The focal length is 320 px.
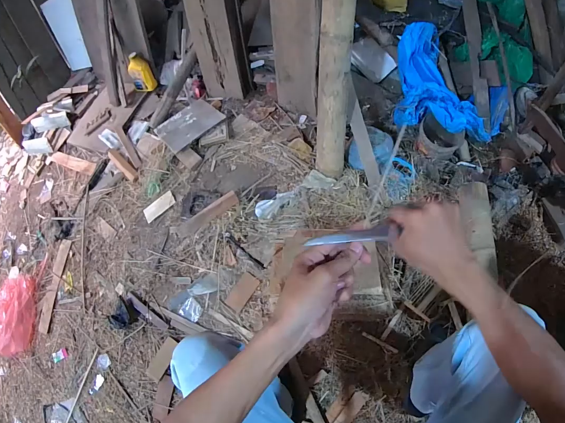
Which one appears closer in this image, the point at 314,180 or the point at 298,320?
the point at 298,320

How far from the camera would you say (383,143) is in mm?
965

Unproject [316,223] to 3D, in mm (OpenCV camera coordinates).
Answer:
(94, 34, 907)

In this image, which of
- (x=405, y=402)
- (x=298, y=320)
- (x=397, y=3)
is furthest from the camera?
(x=397, y=3)

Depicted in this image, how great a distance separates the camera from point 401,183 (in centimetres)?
90.9

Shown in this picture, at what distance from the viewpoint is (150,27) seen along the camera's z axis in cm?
144.9

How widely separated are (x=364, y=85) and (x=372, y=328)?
82.5 cm

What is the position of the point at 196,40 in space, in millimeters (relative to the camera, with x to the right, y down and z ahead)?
(-370, -656, 1119)

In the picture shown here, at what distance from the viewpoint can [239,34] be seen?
1077 mm

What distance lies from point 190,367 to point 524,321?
39.1cm

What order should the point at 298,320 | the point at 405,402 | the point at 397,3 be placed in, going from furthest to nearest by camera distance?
the point at 397,3 > the point at 405,402 > the point at 298,320

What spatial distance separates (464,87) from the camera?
3.073 ft

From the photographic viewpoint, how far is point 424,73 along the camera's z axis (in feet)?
2.762

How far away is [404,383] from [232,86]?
118.6cm

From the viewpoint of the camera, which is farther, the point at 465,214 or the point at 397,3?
the point at 397,3

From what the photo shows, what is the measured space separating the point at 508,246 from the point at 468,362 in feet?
1.991

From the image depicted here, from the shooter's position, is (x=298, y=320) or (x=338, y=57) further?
(x=338, y=57)

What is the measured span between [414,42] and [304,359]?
37.06 inches

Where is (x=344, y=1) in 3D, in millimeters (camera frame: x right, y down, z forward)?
(126, -497, 637)

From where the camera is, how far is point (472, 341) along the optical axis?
14.15 inches

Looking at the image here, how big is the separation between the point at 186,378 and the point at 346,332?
1.655 ft

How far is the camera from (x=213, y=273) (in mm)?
933

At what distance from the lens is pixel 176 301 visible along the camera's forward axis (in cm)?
92.8
